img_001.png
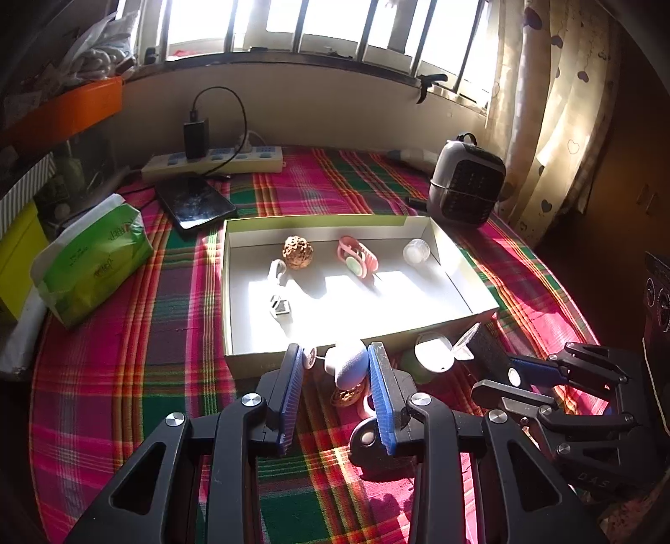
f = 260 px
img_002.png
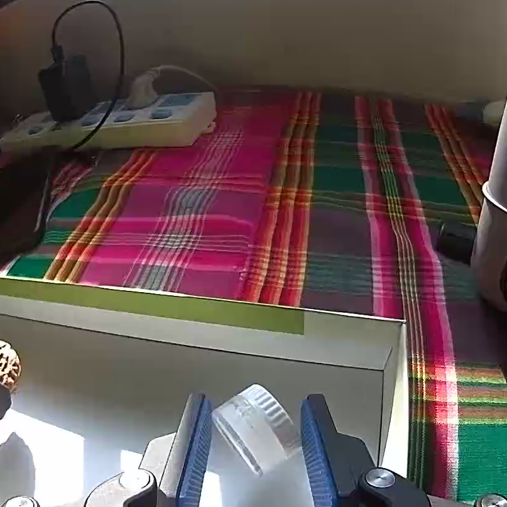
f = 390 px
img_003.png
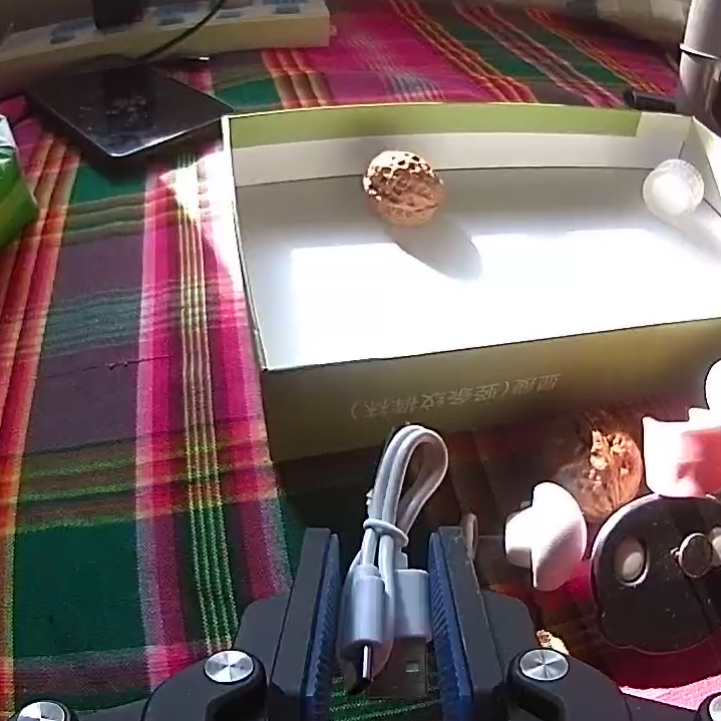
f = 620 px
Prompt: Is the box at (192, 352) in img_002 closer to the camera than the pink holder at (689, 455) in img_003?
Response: No

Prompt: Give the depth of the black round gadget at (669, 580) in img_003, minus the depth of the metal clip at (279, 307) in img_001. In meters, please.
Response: -0.077m

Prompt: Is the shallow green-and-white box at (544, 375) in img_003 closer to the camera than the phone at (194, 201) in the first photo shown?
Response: Yes

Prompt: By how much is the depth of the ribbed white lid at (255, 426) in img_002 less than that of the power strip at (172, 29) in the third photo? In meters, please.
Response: 0.248m

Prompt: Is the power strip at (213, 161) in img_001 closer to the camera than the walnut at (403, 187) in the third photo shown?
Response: No

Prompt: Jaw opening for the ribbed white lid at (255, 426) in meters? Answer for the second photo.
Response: Approx. 0.026m

